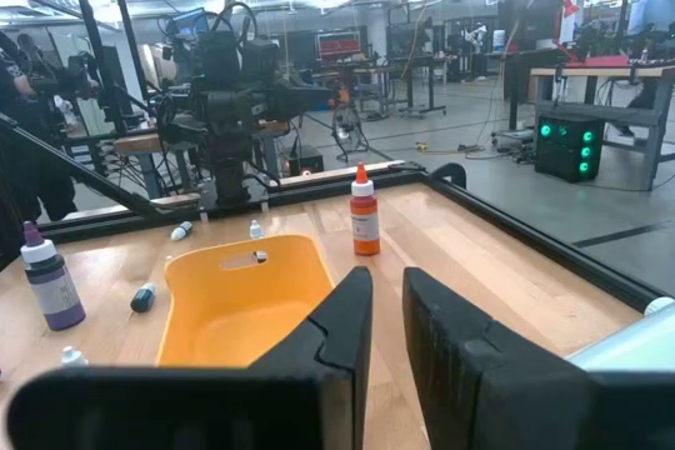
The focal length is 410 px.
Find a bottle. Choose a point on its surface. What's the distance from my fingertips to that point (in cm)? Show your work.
Where the fingertips would meet: pixel (387, 295), depth ~ 10.9 cm
Bottle: pixel (51, 285), depth ~ 41.9 cm
Forward = object depth - fingertip depth = 41.9 - 10.9 = 31.0 cm
Right of the fingertips ~ -31.8 cm
Down from the fingertips ~ 4.3 cm
Straight-line distance = sqrt(forward**2 + right**2 + down**2) = sqrt(31.0**2 + (-31.8)**2 + 4.3**2) = 44.6 cm
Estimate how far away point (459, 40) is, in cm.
422.0
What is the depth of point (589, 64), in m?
2.948
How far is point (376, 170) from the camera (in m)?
0.856
